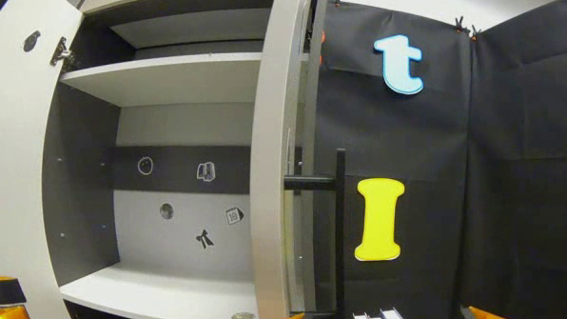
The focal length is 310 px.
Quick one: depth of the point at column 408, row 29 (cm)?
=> 104.3 centimeters from the camera.
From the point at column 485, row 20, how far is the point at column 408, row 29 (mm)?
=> Roughly 495 millimeters.
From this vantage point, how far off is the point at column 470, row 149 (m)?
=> Somewhere near 0.999 meters.
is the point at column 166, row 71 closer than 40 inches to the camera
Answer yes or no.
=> yes
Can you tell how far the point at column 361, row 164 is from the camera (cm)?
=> Roughly 99.4 centimeters from the viewpoint.
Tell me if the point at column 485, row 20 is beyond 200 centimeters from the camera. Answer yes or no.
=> no
